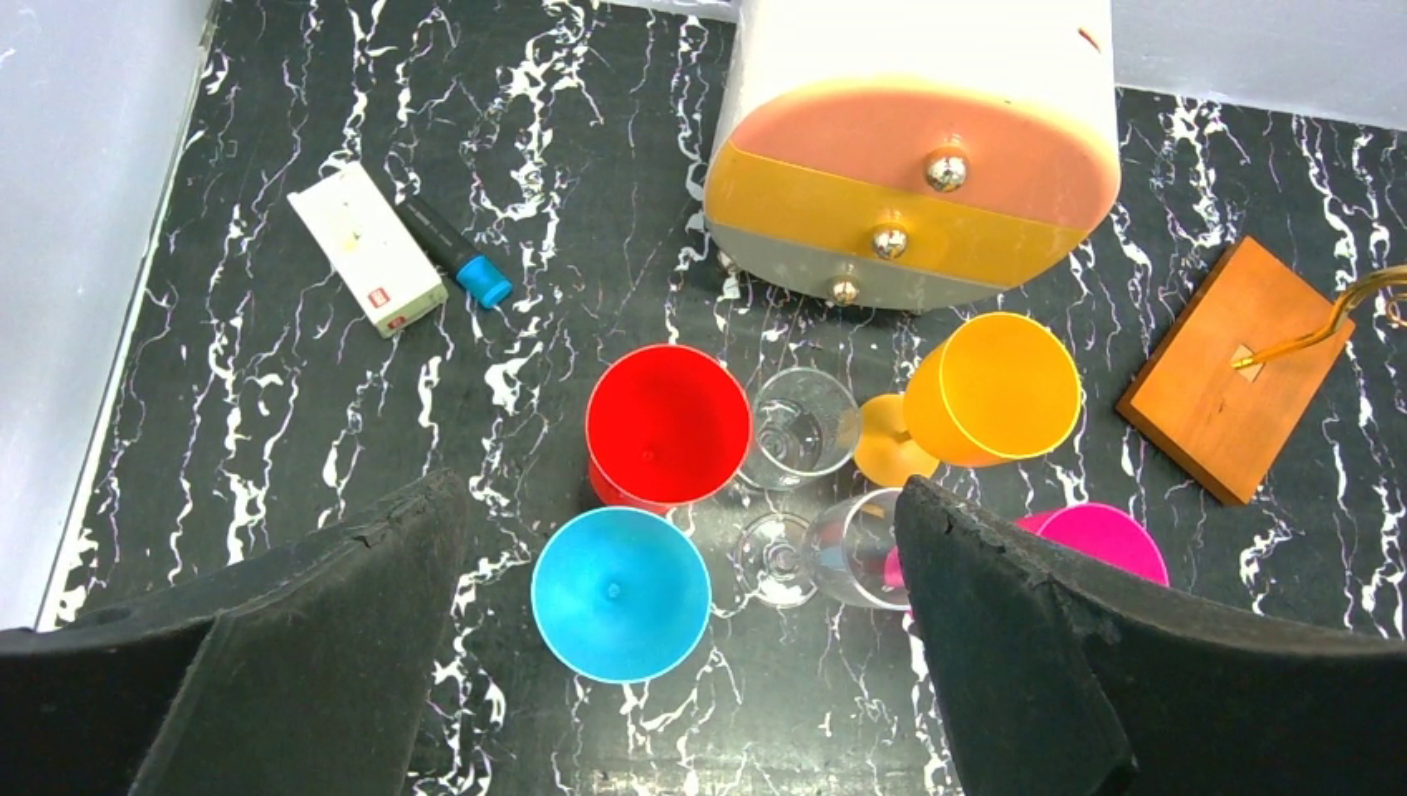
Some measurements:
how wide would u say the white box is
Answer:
Somewhere near 5.5 centimeters.
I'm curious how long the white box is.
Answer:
That's around 11.7 centimeters.
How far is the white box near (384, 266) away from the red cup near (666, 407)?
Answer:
Roughly 23.1 centimeters.
